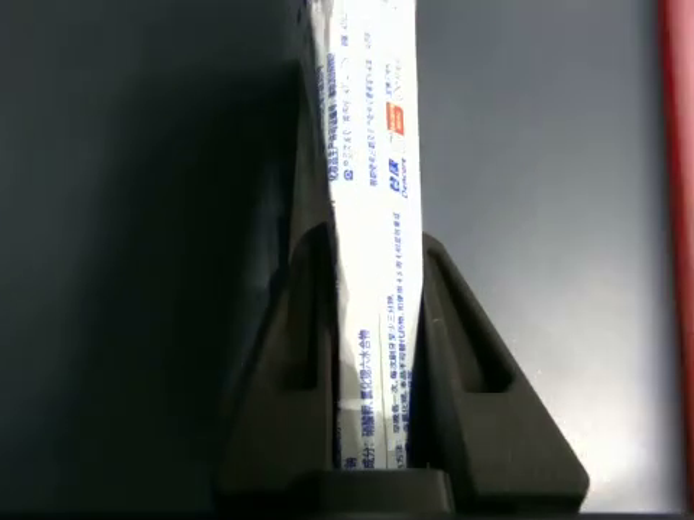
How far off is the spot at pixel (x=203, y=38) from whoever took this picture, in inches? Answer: 7.0 inches
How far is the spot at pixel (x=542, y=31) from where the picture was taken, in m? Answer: 0.154 meters
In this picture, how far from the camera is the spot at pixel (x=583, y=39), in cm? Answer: 15.1 centimeters
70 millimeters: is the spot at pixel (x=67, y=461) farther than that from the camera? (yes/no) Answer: yes
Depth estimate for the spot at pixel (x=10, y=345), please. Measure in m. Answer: 0.161 meters
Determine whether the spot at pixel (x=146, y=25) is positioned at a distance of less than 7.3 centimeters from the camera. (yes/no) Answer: no
